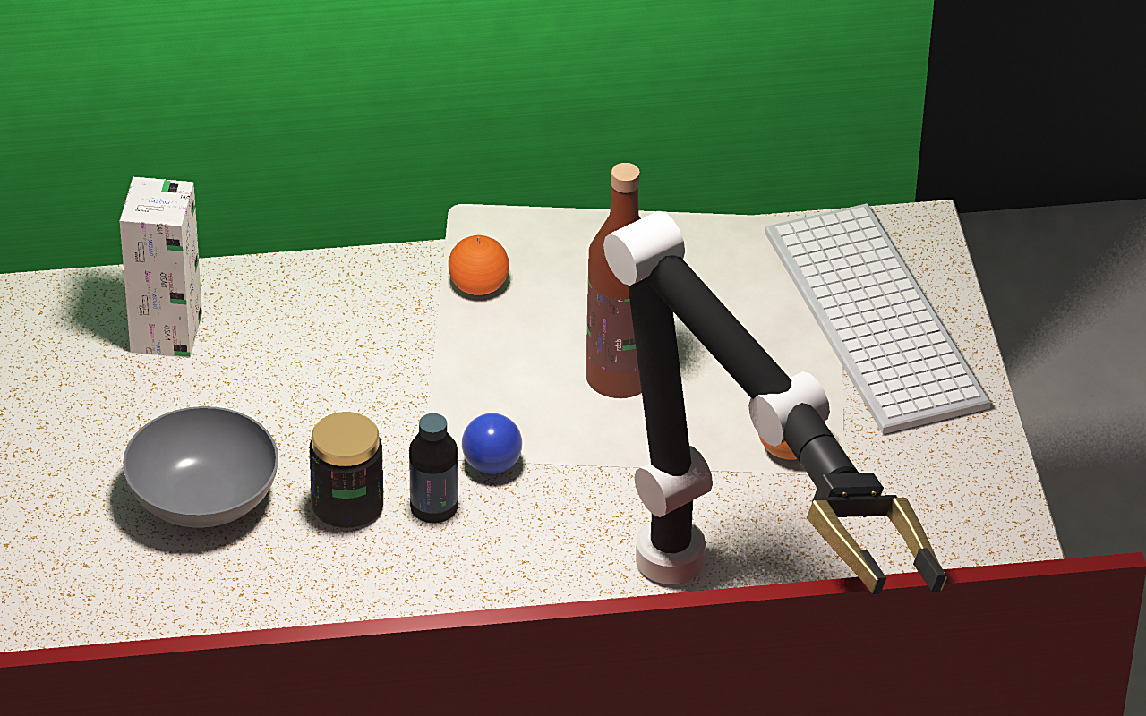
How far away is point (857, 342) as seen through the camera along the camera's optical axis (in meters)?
4.563

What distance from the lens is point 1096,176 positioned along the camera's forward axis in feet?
18.994

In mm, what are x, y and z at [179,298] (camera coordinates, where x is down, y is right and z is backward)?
(-66, -439, -4493)

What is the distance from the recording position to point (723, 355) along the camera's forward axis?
4.092 m

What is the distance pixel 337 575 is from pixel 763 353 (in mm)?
547

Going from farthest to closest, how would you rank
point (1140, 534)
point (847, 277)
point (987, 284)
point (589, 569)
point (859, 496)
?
1. point (987, 284)
2. point (1140, 534)
3. point (847, 277)
4. point (589, 569)
5. point (859, 496)

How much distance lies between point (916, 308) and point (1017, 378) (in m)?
0.978

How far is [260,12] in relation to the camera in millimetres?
4719

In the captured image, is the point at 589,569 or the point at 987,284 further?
the point at 987,284

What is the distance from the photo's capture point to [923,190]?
576.2 cm

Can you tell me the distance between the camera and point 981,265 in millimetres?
5725

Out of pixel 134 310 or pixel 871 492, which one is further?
pixel 134 310

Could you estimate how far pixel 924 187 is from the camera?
5759 mm

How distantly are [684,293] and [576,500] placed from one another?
15.87 inches

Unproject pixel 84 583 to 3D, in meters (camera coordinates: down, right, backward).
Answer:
(0.240, -0.521, -4.295)

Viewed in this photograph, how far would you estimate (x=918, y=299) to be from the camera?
4.621m

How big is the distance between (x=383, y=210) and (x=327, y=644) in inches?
43.60

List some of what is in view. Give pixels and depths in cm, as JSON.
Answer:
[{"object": "box", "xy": [161, 267], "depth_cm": 446.4}, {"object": "bottle", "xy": [433, 471], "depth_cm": 431.4}]
